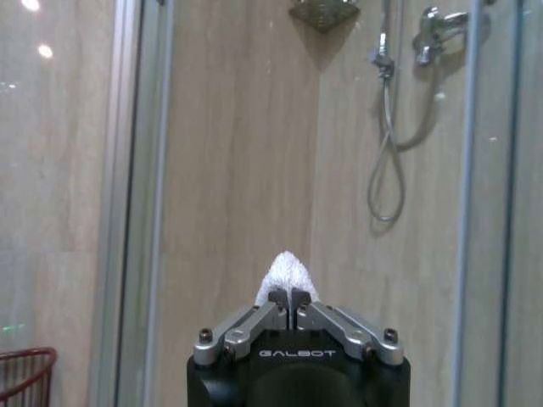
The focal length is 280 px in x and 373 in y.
Estimate how far from the lens the spot at pixel column 147, row 375 is. Answer in a sentence. Answer: In this image, the depth of the spot at pixel column 147, row 375 is roughly 49.2 centimeters.
Now determine: the spot at pixel column 375, row 144 or the spot at pixel column 300, row 24, which is farther from the camera? Answer in a sentence. Answer: Of the spot at pixel column 375, row 144 and the spot at pixel column 300, row 24, the one with the larger depth is the spot at pixel column 300, row 24.
Which is at a greater distance from the camera, the spot at pixel column 370, row 96 or the spot at pixel column 72, row 67? Answer in a sentence. Answer: Of the pair the spot at pixel column 370, row 96 and the spot at pixel column 72, row 67, the one farther out is the spot at pixel column 370, row 96.
